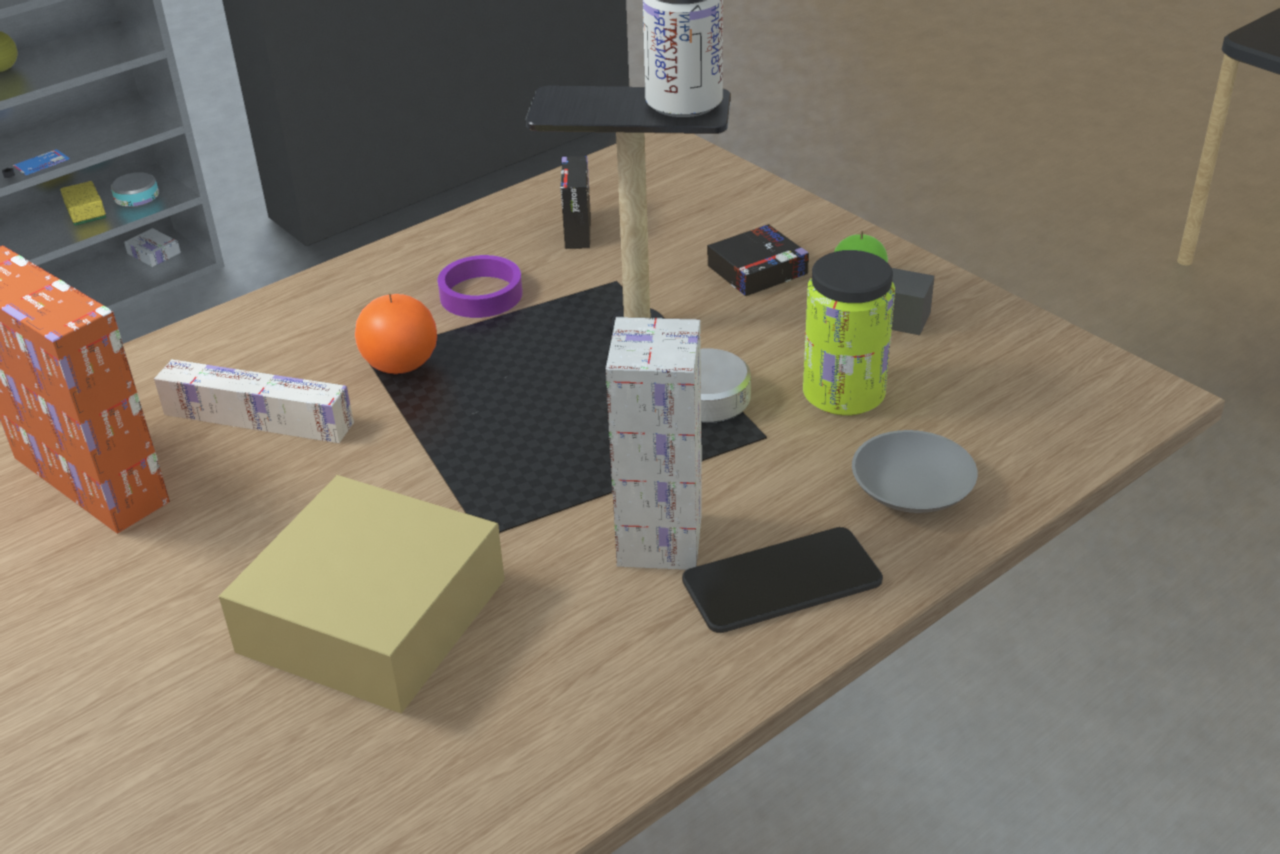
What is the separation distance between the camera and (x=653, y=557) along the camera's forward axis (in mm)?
1259

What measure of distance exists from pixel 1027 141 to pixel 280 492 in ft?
7.851

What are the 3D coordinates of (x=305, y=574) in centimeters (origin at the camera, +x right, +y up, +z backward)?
(-27.0, -11.9, -117.8)

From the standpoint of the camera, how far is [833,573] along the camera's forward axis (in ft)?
4.081

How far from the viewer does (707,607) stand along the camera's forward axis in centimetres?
121.6

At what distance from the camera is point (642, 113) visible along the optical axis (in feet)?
4.555

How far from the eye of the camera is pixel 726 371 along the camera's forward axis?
1431 millimetres

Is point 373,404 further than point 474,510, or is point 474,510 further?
point 373,404

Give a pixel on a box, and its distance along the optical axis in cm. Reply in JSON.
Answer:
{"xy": [73, 397], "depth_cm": 123.1}

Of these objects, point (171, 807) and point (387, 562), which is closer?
point (171, 807)

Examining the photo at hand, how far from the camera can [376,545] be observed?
120.3cm

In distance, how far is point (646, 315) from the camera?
1.540 m

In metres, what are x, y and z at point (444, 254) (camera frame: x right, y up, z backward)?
(-0.227, 0.200, -1.696)

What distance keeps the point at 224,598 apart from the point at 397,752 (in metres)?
0.189

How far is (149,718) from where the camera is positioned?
1150 millimetres

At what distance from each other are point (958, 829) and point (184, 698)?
1.061 metres

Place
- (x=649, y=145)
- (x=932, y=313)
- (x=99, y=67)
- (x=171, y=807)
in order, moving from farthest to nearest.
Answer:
(x=99, y=67)
(x=649, y=145)
(x=932, y=313)
(x=171, y=807)

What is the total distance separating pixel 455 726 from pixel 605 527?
0.833 ft
